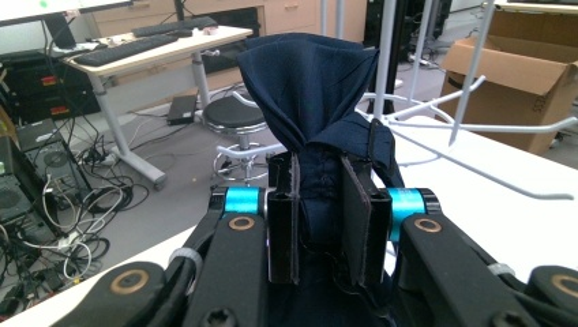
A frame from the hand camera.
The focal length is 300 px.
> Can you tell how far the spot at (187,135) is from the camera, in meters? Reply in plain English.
It's roughly 1.96 m from the lens.
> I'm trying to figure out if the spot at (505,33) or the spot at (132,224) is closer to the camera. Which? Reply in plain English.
The spot at (132,224) is nearer the lens.
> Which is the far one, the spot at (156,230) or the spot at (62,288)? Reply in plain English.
It would be the spot at (156,230).
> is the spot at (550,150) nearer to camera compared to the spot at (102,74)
No.
